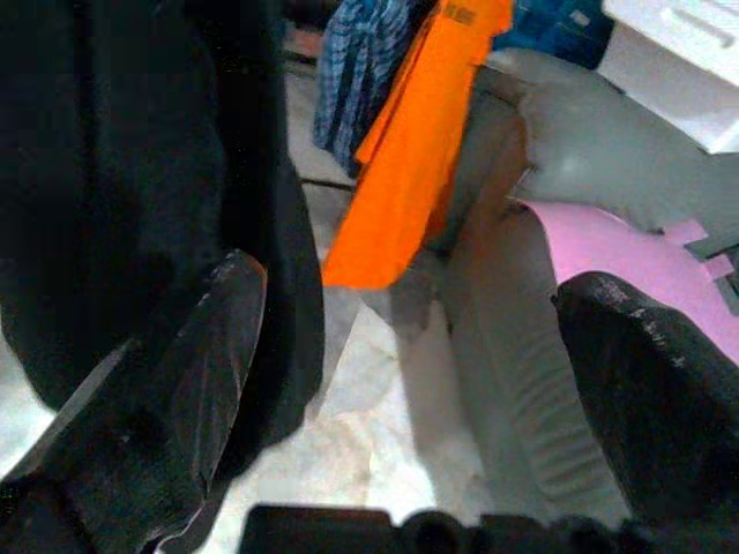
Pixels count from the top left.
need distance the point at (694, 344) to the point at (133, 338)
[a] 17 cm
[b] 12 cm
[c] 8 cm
[c] 8 cm
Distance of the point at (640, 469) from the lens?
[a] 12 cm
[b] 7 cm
[b] 7 cm
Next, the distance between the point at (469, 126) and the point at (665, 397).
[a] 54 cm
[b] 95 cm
[b] 95 cm
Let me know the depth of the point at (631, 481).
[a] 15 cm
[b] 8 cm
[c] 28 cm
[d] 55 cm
[b] 8 cm
